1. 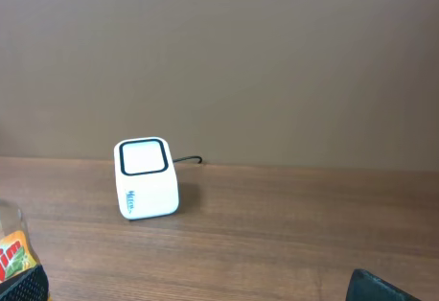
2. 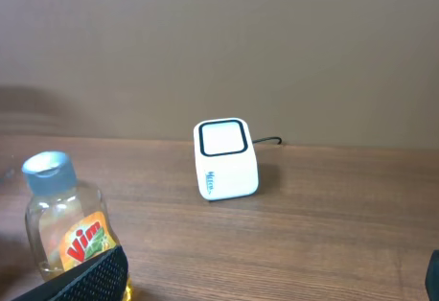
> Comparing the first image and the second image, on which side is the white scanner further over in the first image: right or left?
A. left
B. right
A
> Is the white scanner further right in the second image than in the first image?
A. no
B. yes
B
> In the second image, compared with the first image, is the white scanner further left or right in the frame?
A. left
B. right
B
